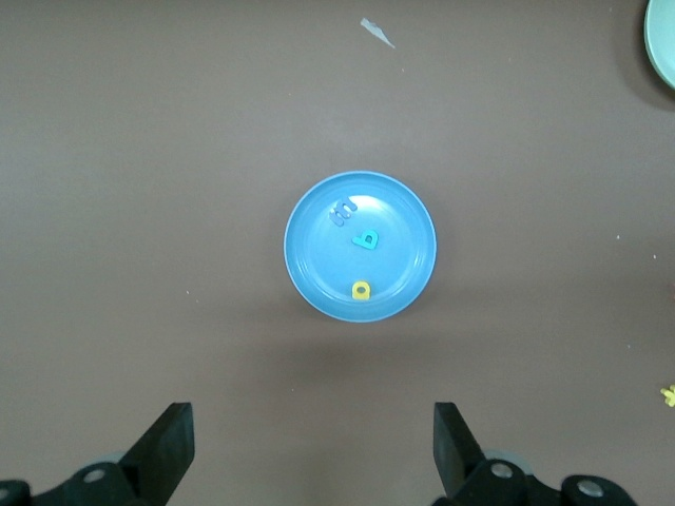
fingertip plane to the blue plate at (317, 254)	39 cm
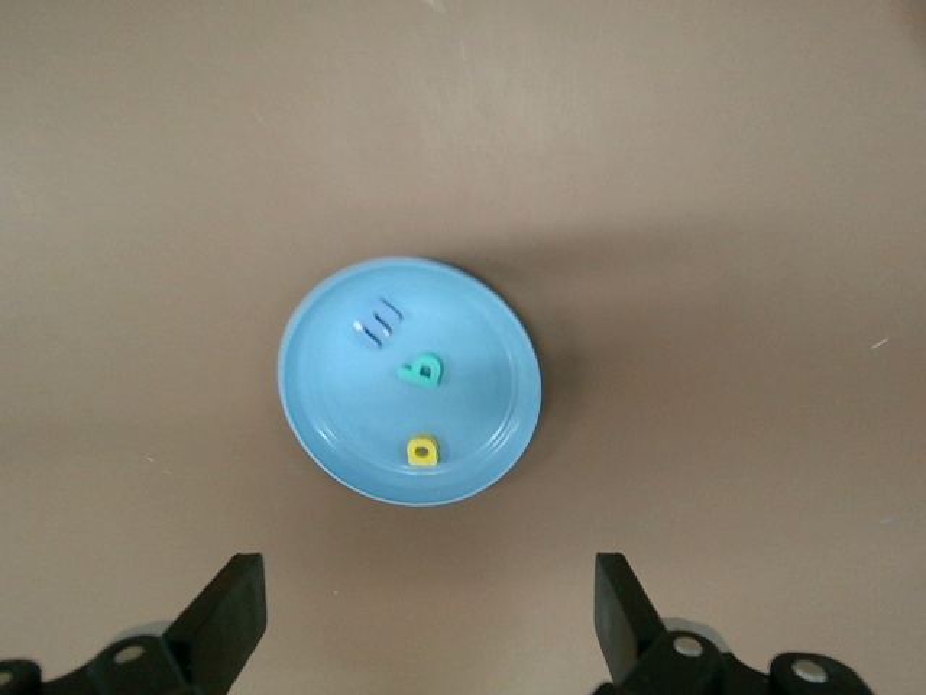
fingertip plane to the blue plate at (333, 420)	28 cm
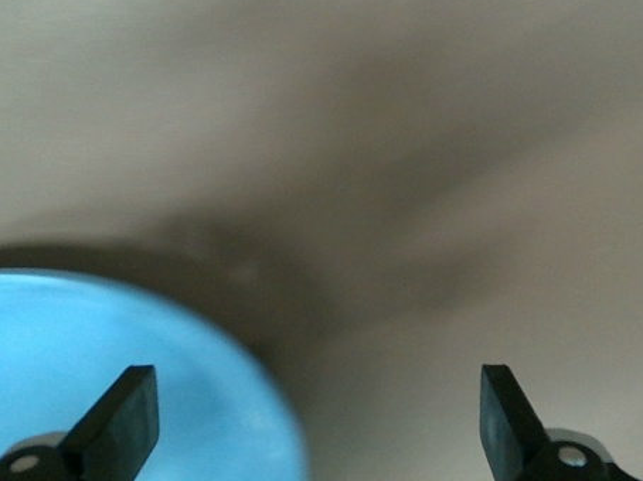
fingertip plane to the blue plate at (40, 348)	4 cm
